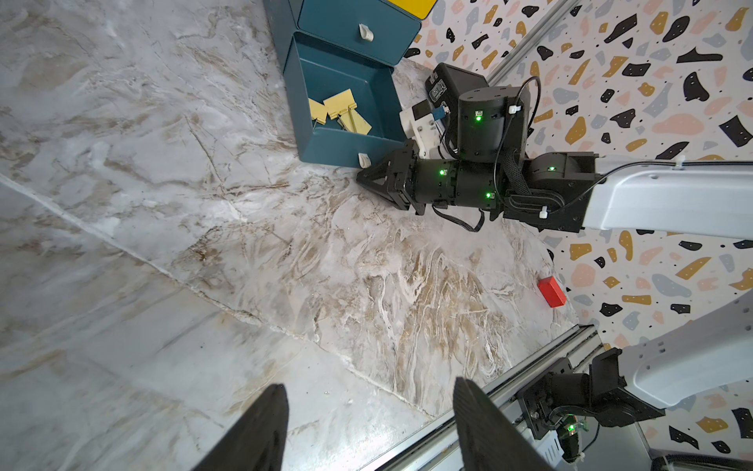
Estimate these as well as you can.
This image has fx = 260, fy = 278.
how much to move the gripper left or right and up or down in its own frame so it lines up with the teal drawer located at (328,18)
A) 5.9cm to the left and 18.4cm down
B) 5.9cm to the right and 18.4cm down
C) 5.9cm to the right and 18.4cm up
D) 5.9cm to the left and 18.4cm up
D) 5.9cm to the left and 18.4cm up
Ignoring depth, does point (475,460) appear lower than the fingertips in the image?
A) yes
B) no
A) yes
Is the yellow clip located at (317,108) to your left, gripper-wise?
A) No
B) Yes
B) Yes
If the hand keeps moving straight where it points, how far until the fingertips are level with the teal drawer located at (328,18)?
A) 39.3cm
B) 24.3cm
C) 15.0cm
A) 39.3cm
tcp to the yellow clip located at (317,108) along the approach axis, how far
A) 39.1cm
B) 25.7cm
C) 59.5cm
A) 39.1cm
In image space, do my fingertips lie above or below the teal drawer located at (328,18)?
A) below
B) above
A) below
